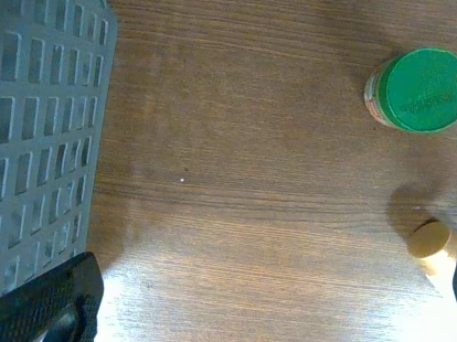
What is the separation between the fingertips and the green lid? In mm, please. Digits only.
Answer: 228
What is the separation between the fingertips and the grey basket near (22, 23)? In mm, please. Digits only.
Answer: 216
